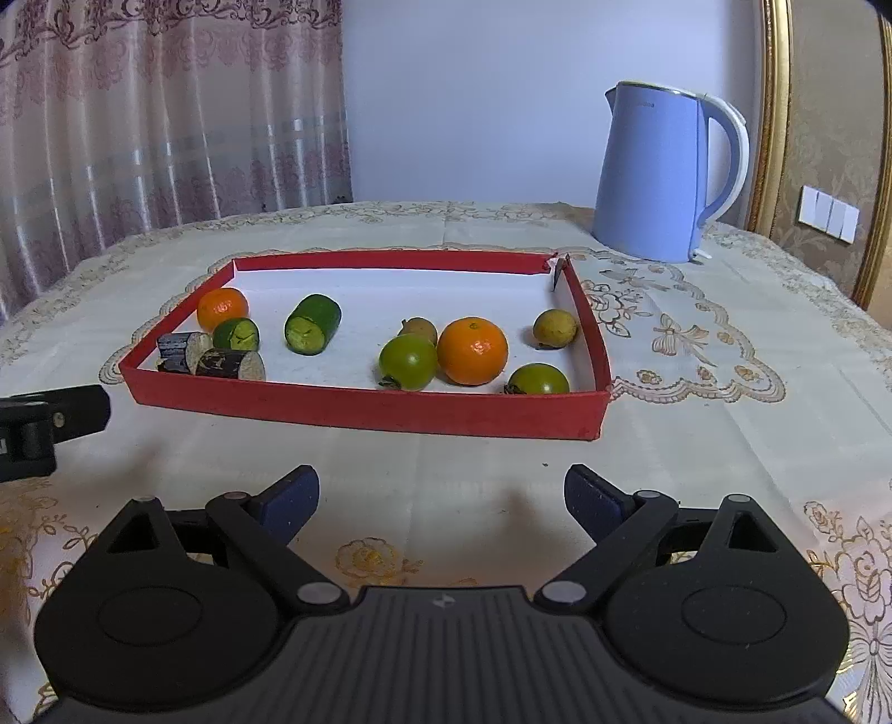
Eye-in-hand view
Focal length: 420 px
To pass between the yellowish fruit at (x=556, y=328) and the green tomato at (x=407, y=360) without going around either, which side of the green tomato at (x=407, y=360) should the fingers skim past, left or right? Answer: right
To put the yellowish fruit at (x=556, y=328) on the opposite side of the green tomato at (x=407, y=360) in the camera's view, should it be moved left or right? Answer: left
